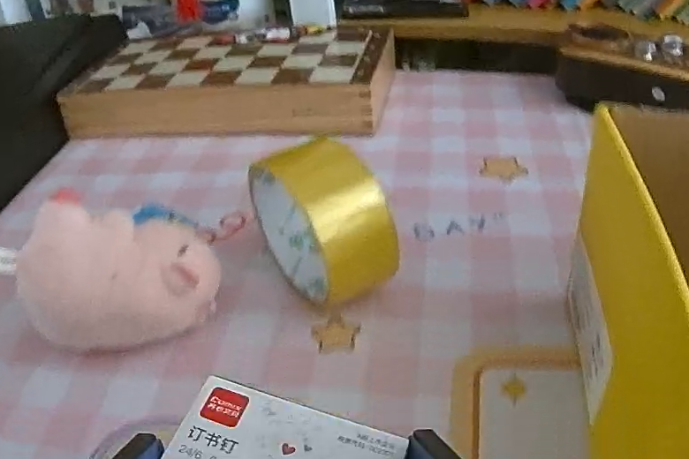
[request] Facing the camera, which way do I nudge the pink pig toy so it gets nearer the yellow tape roll, my left or right?
[reply] left
[request] If this photo were printed across a two-page spread, which page would the pink pig toy be on, right or left?
[reply] left
